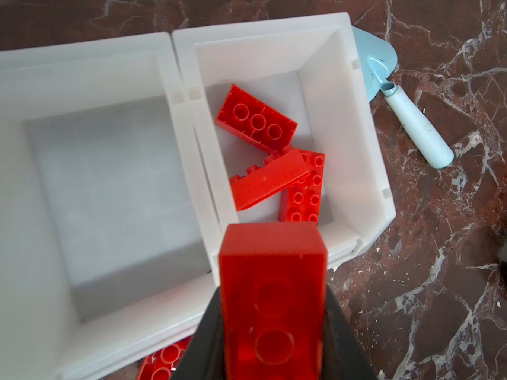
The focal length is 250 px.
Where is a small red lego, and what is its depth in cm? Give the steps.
Pixel: (265, 181)
Edges: (261, 167), (275, 193)
Apparent size = √((275 - 261)² + (193 - 167)²) = 30 px
True size ≈ 2.1 cm
Depth = focal length · true size / apparent size = 250 · 2.1 / 30 = 17.5 cm
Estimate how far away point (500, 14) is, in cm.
34.3
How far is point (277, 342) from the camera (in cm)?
7.4
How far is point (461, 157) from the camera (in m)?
0.309
